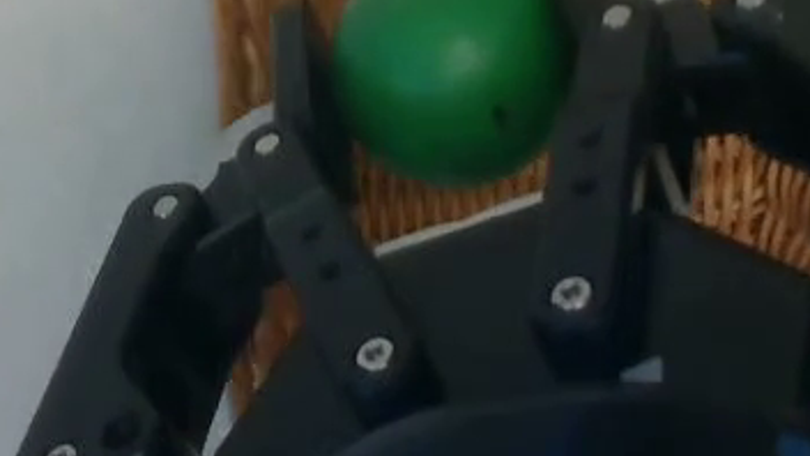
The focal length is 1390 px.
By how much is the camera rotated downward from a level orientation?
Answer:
57°
